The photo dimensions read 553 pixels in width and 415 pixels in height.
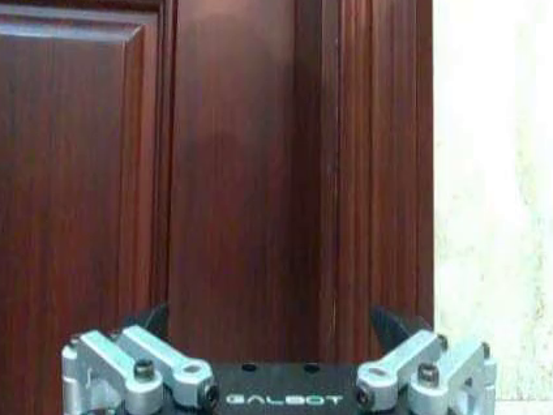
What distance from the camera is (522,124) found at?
1.086 ft

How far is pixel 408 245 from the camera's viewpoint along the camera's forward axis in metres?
0.30

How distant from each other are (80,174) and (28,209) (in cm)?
5.0

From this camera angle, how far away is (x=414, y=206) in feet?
0.98

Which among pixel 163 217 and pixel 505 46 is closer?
pixel 505 46

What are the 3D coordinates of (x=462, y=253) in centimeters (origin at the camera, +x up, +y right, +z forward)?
(-2.5, 13.6, 32.3)

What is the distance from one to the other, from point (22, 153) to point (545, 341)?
0.44 metres

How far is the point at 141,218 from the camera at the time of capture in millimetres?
380

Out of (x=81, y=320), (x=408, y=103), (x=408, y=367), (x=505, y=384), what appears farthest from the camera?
(x=81, y=320)

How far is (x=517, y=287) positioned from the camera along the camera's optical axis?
330 mm

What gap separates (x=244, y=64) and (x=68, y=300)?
0.742ft

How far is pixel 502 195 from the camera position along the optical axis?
32.8 cm

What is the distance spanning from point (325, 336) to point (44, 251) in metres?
0.25

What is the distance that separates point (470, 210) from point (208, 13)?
0.26 metres

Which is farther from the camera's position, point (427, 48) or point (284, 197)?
point (284, 197)

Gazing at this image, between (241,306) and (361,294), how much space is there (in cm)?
13.3

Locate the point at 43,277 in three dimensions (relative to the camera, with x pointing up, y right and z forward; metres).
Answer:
(-0.046, -0.206, 0.365)

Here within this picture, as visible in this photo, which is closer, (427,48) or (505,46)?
(427,48)

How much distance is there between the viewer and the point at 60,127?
0.37 m

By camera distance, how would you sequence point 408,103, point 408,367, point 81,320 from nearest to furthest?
1. point 408,367
2. point 408,103
3. point 81,320

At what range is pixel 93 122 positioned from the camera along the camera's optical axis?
371 mm

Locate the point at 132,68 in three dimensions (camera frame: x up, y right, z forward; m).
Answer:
(0.095, -0.132, 0.376)

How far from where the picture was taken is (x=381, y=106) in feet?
0.98
